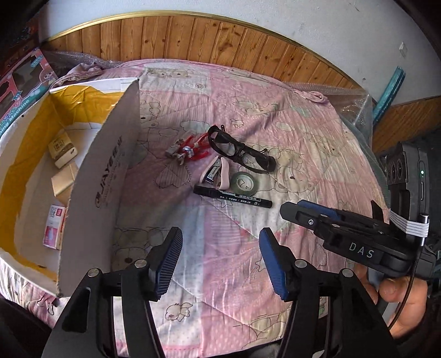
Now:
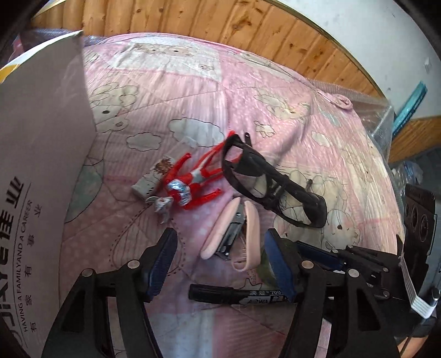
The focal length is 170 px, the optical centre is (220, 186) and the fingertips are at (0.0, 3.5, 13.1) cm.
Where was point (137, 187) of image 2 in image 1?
[168, 150]
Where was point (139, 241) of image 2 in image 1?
[169, 173]
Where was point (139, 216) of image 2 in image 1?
[169, 164]
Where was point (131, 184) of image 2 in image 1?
[164, 150]
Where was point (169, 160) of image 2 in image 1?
[182, 140]
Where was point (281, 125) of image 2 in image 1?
[249, 120]
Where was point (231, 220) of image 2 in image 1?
[213, 165]
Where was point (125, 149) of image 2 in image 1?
[159, 136]
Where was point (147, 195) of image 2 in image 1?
[173, 153]
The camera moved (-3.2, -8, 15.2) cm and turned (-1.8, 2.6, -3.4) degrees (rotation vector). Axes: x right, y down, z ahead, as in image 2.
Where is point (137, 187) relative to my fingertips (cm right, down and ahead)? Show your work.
Same point in image 1: (168, 150)
Lens distortion: small
Without the rotation = (168, 150) rotated by (1.8, -2.6, 3.4) degrees = (161, 140)
Disparity in y = 140 - 187 = -47 px
Pixels from centre = 140 - 186 = -46 px
Depth = (focal length * move down - pixels from centre * move ahead) / disparity = (170 * (-8) - (-46) * 15.2) / (-47) = (-1360 - (-699.2)) / (-47) = -660.8 / (-47) = 14.1 cm
Right of the camera ≈ -7.5 cm
Down from the camera ≈ 0.0 cm
From the fingertips = (right, down, depth) - fingertips = (-7.5, 0.0, 14.1) - (0.0, 3.5, 13.1) = (-7.5, -3.5, 1.0) cm
Between the fingers? no
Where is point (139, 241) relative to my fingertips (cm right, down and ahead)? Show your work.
Same point in image 1: (169, 173)
Lens distortion: too large to triangulate
Depth ≈ 11.9 cm
Right of the camera ≈ -6.5 cm
Down from the camera ≈ 4.3 cm
From the fingertips = (right, down, depth) - fingertips = (-6.5, 4.3, 11.9) - (0.0, 3.5, 13.1) = (-6.5, 0.8, -1.2) cm
Between the fingers? no
